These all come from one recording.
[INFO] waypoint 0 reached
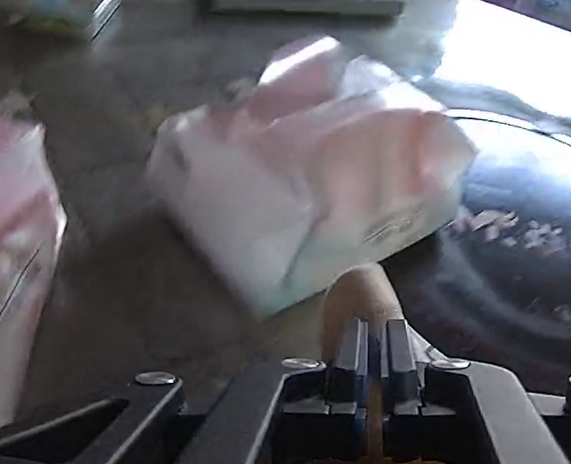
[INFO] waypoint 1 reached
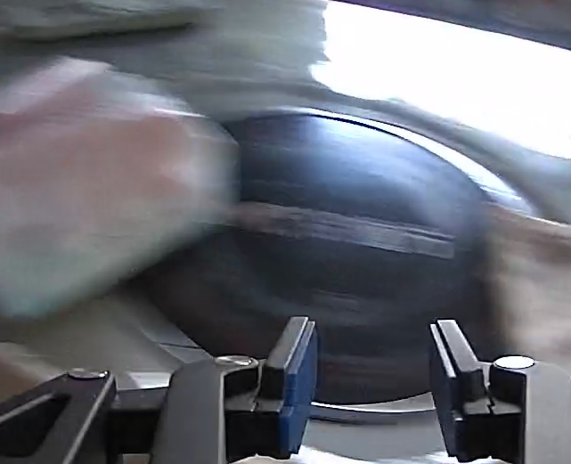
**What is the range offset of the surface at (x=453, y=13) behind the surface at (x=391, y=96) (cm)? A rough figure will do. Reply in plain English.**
I'd say 114 cm.

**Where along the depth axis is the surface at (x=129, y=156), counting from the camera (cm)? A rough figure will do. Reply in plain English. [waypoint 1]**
I'd say 27 cm.

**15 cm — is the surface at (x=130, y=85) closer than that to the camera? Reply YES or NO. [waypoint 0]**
NO.

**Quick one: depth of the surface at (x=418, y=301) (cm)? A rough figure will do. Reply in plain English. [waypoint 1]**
Approximately 31 cm.

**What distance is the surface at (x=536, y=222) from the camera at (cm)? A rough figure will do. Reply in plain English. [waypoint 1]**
About 36 cm from the camera.

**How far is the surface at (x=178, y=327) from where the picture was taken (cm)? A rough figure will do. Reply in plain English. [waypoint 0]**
It's 24 cm away.

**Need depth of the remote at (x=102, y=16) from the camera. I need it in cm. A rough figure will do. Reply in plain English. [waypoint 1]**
It's roughly 47 cm from the lens.

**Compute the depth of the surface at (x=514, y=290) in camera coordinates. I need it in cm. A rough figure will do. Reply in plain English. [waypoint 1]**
Roughly 32 cm from the viewpoint.

